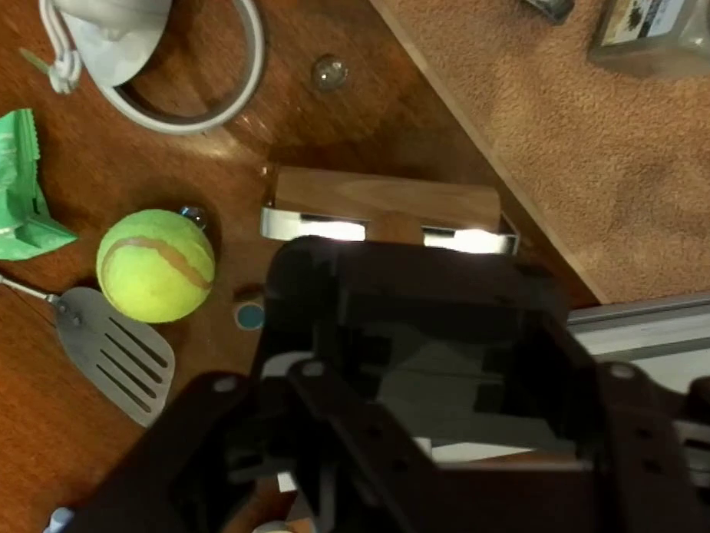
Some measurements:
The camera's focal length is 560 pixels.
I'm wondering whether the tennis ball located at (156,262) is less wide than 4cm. nope
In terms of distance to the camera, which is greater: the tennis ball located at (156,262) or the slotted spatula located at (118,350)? the slotted spatula
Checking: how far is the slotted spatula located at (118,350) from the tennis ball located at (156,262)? 0.082m
